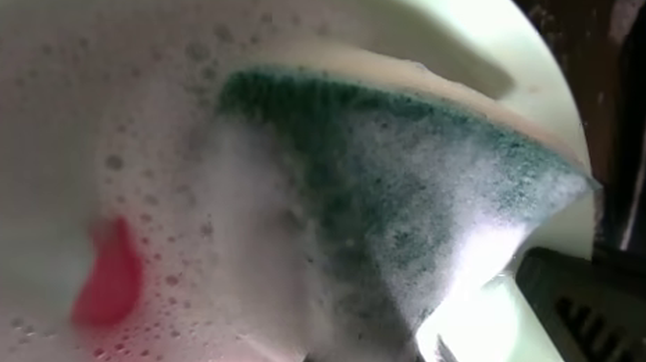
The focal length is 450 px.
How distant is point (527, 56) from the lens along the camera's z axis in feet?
0.348

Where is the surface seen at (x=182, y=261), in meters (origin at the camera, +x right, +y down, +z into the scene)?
(-0.028, 0.016, 0.091)

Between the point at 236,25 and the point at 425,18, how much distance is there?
40mm

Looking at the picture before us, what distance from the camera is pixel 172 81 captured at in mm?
81

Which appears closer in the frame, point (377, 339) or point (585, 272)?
point (377, 339)

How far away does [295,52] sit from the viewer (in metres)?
0.085

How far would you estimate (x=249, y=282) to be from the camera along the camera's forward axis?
0.093 meters

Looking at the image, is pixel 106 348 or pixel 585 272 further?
pixel 585 272

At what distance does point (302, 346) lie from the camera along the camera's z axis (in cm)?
8.9

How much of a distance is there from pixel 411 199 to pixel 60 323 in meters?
0.068

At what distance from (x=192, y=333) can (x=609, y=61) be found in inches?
5.53

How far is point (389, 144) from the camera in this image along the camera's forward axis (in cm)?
8.0

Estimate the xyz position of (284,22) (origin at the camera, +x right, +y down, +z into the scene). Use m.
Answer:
(-0.007, -0.029, 0.083)

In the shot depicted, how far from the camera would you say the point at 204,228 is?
9.1cm

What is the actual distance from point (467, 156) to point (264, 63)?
0.040m

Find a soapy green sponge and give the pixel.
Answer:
(399, 183)

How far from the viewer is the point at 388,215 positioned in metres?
0.083
